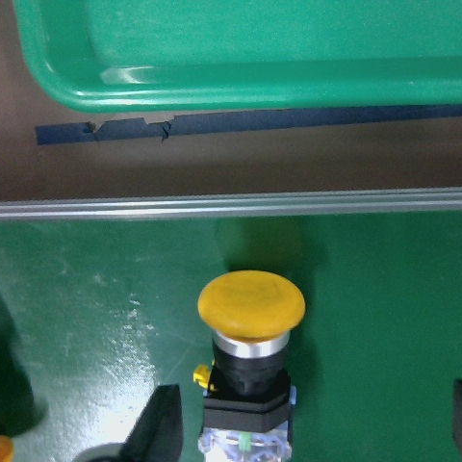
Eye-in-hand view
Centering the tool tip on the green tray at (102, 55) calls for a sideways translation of 10.0 cm to the left.
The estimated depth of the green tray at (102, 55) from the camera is 21.9 cm.
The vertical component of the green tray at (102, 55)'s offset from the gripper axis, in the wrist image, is 13.9 cm up.
